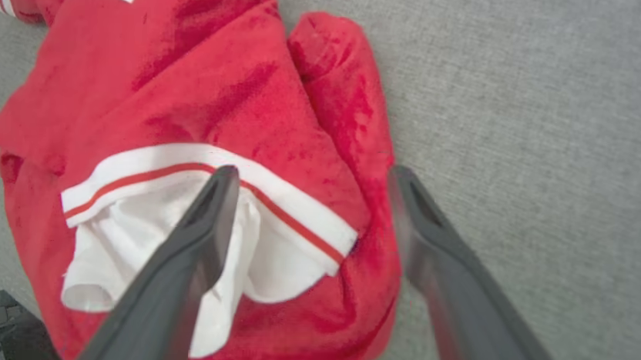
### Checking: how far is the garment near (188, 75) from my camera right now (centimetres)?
14.1

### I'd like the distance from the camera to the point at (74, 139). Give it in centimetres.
16.2

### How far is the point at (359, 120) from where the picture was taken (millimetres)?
149

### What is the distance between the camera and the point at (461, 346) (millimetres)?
66

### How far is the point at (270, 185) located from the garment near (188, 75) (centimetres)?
5.3

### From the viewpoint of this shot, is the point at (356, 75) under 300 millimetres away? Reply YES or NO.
YES

